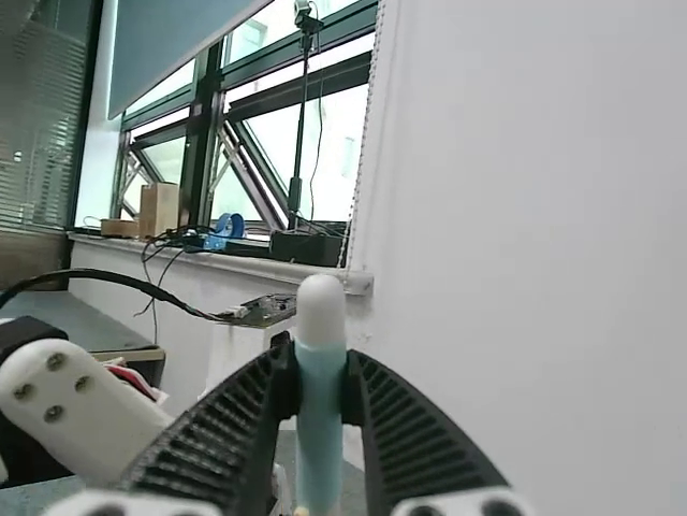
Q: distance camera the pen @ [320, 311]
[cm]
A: 11.9
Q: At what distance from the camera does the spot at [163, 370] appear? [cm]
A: 115.0
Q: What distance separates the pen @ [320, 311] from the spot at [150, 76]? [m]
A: 1.662
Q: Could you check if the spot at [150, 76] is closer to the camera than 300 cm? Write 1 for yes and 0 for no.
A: 1
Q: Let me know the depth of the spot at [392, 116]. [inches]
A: 27.6
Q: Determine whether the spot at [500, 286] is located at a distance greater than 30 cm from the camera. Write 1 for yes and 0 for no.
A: 1
